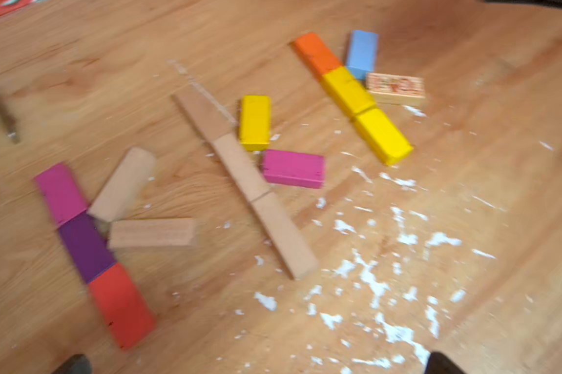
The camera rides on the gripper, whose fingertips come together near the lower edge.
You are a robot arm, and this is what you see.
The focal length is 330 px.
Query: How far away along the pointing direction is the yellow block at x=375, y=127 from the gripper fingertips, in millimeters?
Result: 270mm
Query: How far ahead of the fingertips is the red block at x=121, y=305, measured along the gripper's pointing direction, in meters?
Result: 0.135m
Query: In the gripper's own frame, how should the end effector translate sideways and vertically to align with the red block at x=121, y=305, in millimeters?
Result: 110mm to the left and 115mm down
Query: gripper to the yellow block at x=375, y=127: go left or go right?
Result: Right
